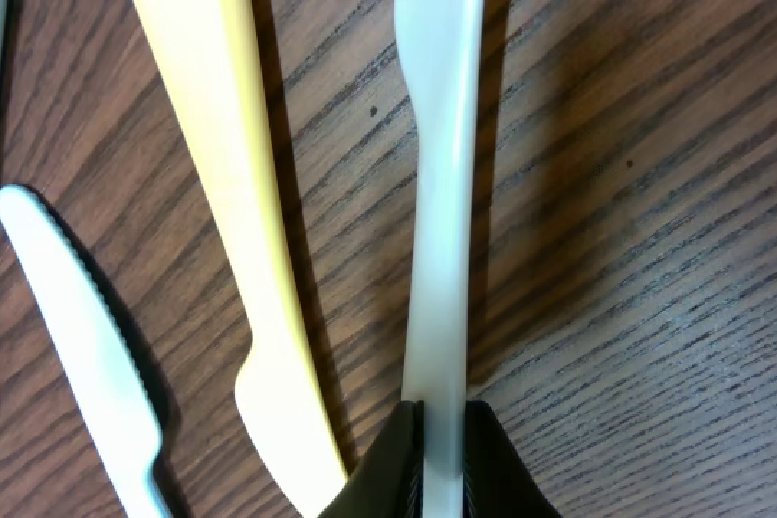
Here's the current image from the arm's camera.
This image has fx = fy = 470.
Q1. Is the yellow plastic knife at pixel (x=228, y=187) positioned to the left or right of the gripper in this frame?
A1. left

Q2. Tell me the along-axis distance from the gripper's tips to the white plastic knife at pixel (x=442, y=216). Measure in cm.
A2. 1.2 cm

Q3. pointing line of jaws within 2.9 cm of the white plastic knife at pixel (x=442, y=216)
Answer yes or no.
A3. no

Q4. Tell me how much farther the gripper must advance to line up with the yellow plastic knife at pixel (x=228, y=187). Measure in cm.
A4. 1.4 cm

Q5. For the yellow plastic knife at pixel (x=228, y=187), give the up-or-down offset from the gripper's boresight in the wrist image. Measure in cm.
A5. 4.6 cm up

